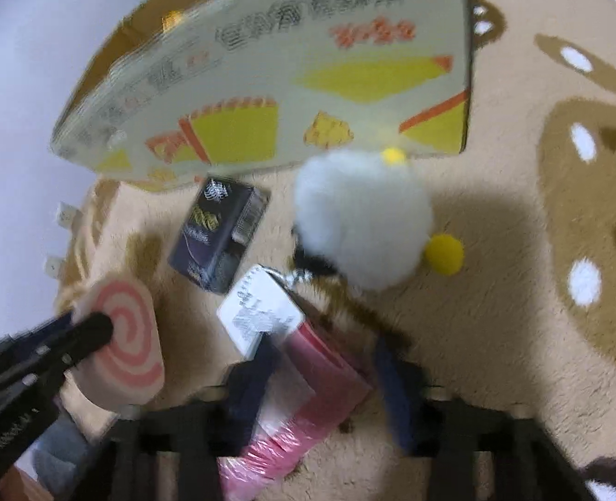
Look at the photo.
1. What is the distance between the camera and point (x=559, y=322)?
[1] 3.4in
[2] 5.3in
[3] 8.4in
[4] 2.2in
[1] 3.4in
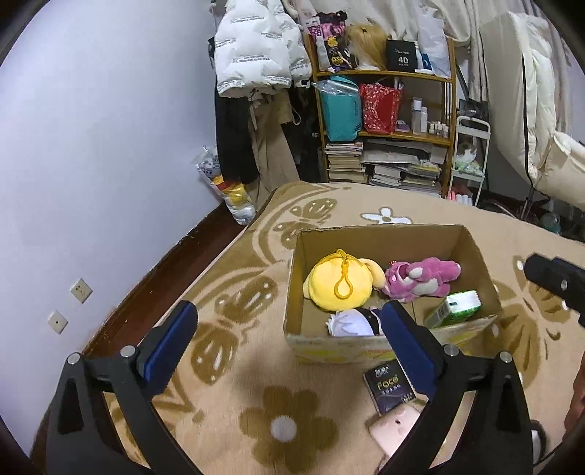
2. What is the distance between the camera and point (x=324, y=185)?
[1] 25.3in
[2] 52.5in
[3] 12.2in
[1] 25.3in
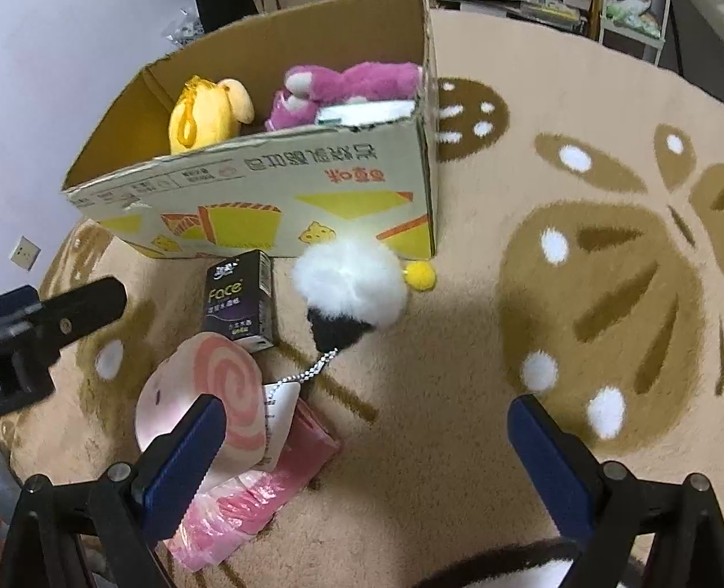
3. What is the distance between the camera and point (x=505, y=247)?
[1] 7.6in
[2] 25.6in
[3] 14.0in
[1] 7.6in
